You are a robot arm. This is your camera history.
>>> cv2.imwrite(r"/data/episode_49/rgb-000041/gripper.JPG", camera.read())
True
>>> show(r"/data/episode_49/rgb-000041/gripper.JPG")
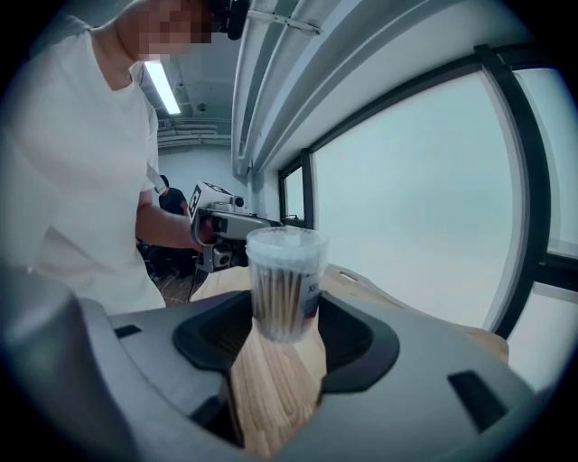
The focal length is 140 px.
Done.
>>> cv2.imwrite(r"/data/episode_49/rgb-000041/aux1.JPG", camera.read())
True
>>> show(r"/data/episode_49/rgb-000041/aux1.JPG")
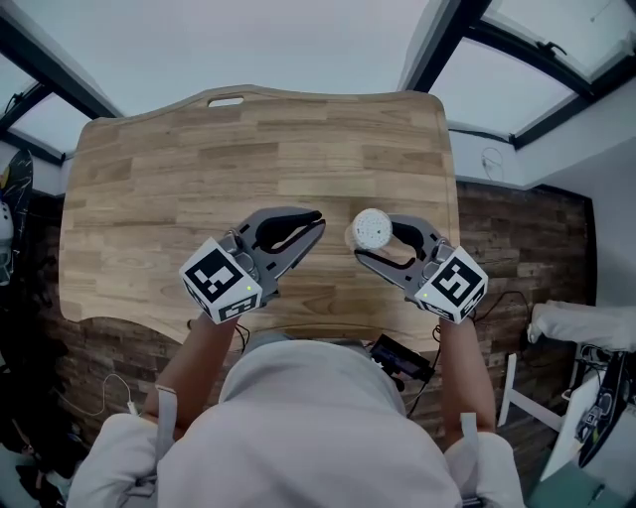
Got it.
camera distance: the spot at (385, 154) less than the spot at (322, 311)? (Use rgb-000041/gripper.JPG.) no
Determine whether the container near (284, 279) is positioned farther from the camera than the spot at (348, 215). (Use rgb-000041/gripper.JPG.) no
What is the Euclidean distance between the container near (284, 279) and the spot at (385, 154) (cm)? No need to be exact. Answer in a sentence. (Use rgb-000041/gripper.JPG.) It's about 101 centimetres.
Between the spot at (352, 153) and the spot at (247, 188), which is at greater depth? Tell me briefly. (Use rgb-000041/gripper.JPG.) Probably the spot at (247, 188).
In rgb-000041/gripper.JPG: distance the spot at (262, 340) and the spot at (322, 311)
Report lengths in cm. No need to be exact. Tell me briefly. Around 34 centimetres, point to point.
